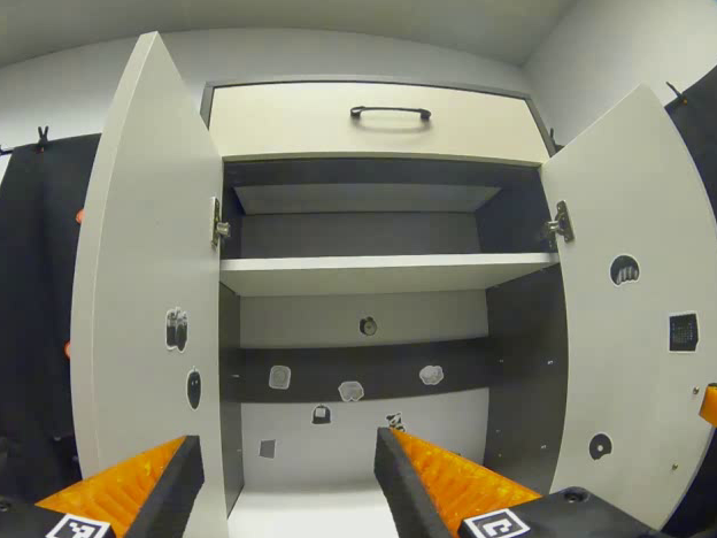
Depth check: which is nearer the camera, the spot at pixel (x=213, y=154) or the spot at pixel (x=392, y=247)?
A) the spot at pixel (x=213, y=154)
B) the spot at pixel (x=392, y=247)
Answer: A)
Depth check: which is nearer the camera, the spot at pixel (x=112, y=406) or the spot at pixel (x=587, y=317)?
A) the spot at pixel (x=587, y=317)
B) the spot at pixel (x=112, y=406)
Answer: B)
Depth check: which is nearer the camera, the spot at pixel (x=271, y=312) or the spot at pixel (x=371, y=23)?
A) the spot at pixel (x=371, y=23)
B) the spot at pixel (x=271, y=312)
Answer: B)
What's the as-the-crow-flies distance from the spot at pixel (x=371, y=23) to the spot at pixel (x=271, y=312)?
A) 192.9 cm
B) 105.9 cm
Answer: A)
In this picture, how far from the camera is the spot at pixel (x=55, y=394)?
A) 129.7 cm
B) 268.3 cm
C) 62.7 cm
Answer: C)
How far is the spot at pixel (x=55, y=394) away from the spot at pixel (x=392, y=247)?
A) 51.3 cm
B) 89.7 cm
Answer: B)
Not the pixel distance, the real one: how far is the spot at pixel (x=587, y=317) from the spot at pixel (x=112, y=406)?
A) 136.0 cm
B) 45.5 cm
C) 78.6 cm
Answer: B)
